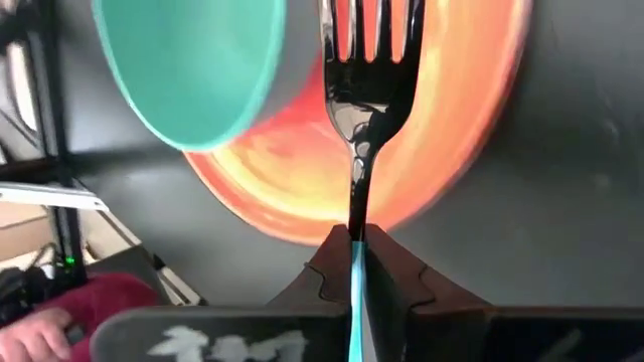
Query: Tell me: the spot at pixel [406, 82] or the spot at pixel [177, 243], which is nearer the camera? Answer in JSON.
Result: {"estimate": "spot at pixel [406, 82]"}
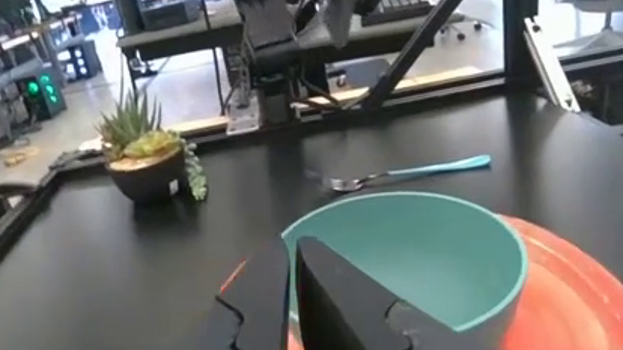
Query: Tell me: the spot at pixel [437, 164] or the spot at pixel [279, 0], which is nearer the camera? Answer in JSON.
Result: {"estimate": "spot at pixel [279, 0]"}
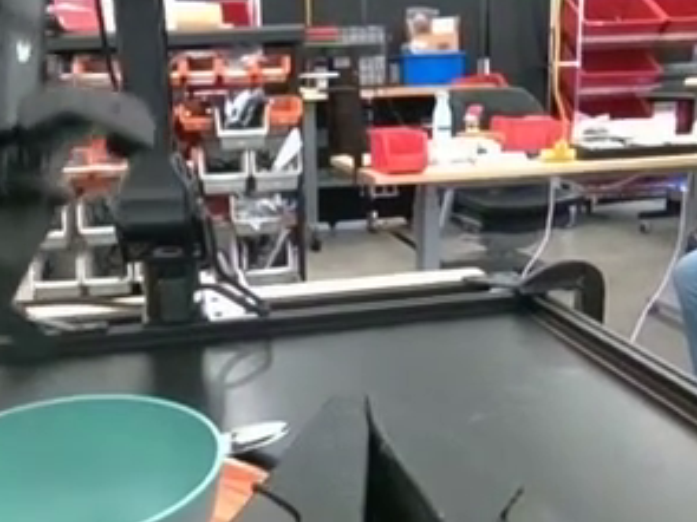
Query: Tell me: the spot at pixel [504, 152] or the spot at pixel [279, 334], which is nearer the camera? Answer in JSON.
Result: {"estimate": "spot at pixel [279, 334]"}
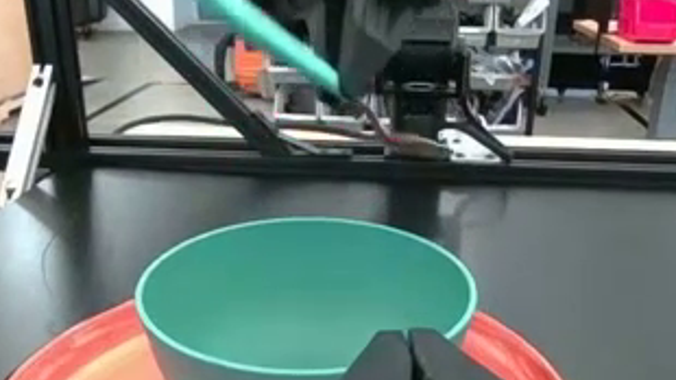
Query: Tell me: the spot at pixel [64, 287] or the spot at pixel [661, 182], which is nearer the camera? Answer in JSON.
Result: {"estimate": "spot at pixel [64, 287]"}
